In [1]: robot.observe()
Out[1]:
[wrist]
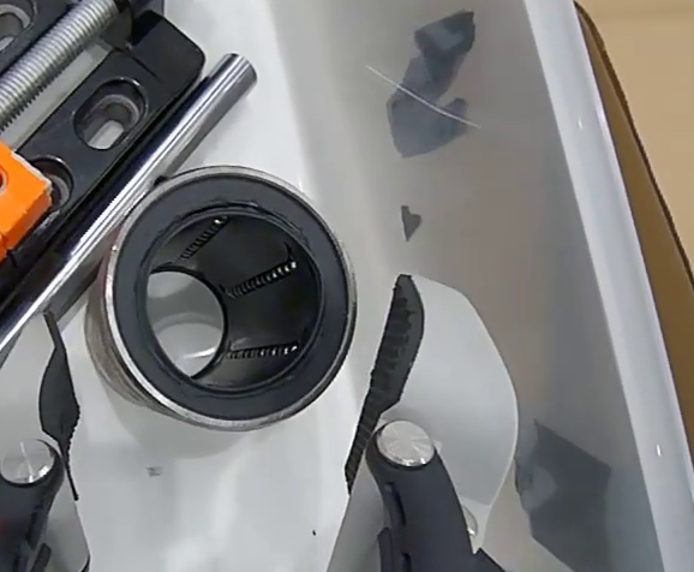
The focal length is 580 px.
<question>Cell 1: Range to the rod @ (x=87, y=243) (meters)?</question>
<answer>0.148 m</answer>
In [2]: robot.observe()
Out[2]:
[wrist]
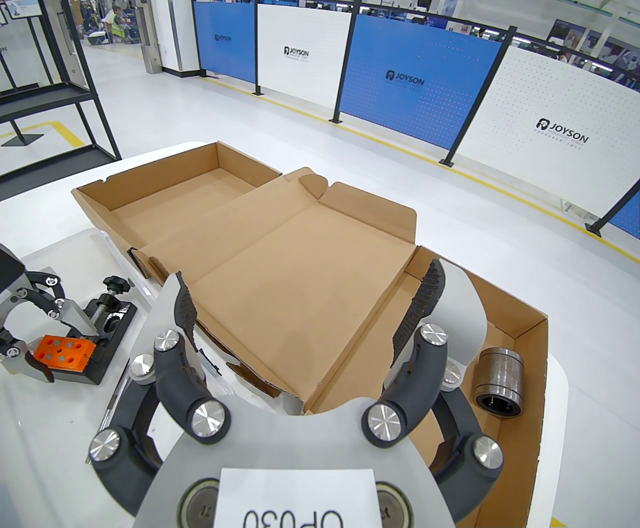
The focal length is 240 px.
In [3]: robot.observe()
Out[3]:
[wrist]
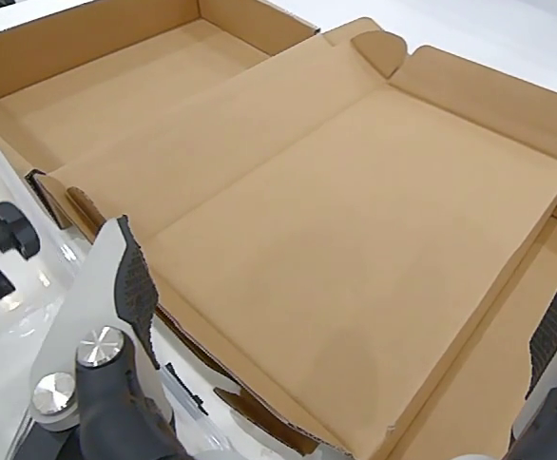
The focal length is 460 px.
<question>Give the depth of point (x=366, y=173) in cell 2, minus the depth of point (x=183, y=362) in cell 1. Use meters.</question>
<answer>1.925 m</answer>
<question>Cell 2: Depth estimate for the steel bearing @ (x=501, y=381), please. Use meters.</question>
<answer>0.272 m</answer>
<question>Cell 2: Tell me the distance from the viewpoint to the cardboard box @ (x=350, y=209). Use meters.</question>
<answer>0.443 m</answer>
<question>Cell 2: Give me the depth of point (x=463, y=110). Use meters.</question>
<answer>2.079 m</answer>
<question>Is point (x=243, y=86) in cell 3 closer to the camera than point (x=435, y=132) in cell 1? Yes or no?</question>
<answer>no</answer>
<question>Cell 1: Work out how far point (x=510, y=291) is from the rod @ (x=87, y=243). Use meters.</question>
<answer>0.107 m</answer>
